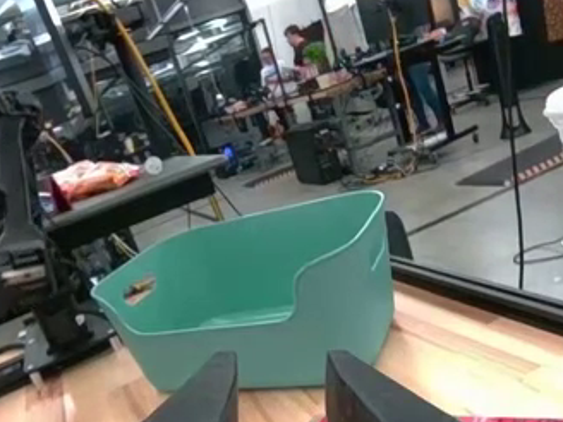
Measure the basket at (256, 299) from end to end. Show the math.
Actual size ≈ 25.9 cm
Endpoints: (121, 336), (391, 276)
Size in the image = √((391 − 121)² + (336 − 276)²) = 277 px
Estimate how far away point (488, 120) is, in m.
4.63
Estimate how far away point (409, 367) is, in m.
0.45
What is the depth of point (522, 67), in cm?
495.8
